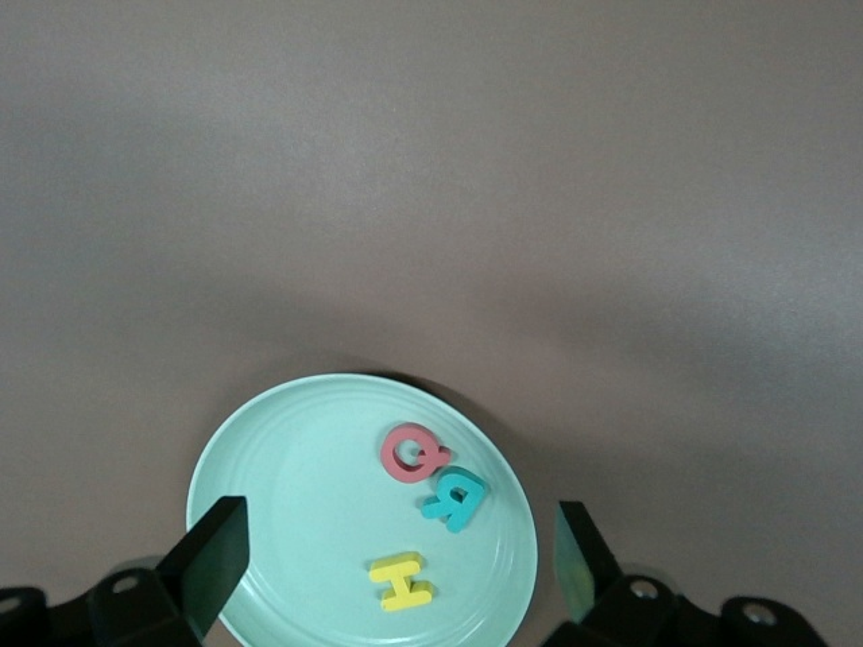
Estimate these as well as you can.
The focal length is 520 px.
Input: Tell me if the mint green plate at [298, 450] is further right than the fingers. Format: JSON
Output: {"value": false}
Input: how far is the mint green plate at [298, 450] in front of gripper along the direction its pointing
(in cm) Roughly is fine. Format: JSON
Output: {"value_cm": 14}
